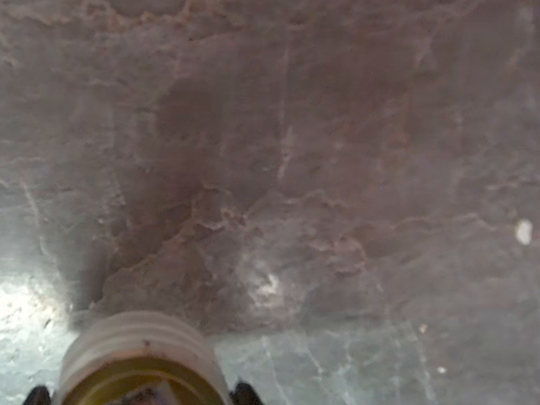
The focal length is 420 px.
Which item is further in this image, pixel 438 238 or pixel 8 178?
pixel 438 238

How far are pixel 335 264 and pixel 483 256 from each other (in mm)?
37

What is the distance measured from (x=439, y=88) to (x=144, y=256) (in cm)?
7.8

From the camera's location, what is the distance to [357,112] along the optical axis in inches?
4.22

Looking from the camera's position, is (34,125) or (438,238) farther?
(438,238)

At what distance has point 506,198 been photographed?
12.5 centimetres

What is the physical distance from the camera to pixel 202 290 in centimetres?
11.1

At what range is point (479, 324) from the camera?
0.445ft

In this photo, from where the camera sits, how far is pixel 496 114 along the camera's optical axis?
0.383 ft

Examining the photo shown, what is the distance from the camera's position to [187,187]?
0.10 metres

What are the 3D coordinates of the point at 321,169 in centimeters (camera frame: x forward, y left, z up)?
(10.9, -1.1, 0.8)

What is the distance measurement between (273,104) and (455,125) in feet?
0.14

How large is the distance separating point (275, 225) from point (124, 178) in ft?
0.13

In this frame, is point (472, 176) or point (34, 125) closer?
point (34, 125)

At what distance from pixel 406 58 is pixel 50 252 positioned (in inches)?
3.70

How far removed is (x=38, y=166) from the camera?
88 millimetres

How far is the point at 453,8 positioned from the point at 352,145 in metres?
0.03

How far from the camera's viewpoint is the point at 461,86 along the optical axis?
0.368 feet

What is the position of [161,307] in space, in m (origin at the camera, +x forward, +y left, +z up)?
(0.109, 0.029, -0.026)

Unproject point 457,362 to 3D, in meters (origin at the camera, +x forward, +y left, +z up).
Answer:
(0.138, -0.047, -0.040)

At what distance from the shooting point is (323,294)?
12.0 cm
